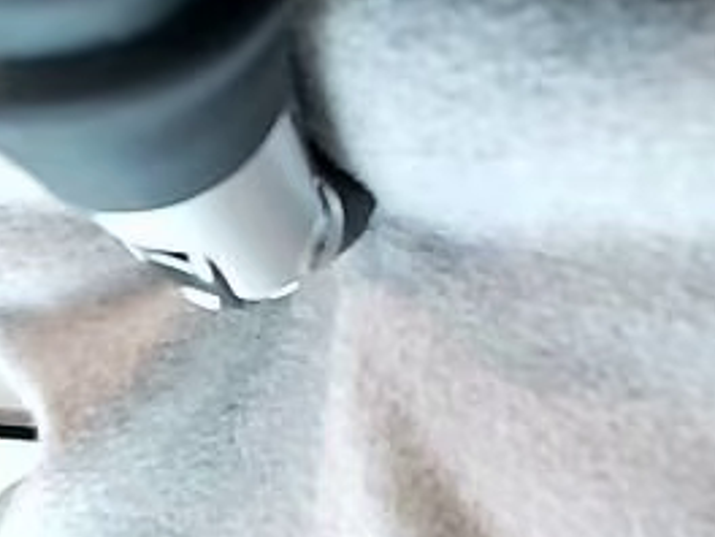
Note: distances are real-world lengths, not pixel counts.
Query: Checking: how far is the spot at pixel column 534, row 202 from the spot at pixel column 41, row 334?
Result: 3.0 inches.
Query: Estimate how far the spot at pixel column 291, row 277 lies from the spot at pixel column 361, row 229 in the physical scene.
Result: 0.5 inches.
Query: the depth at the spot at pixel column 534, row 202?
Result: 4.0 inches.
